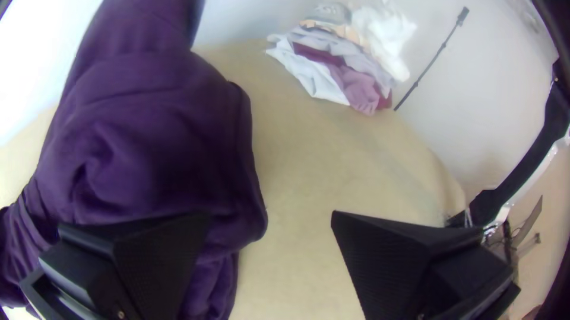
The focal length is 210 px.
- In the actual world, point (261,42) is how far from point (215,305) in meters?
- 0.560 m
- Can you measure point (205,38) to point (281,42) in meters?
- 0.230 m
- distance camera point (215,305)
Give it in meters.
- 0.140 m
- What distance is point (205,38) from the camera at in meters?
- 0.478 m
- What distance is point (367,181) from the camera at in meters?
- 0.294 m
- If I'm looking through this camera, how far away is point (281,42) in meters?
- 0.414 m
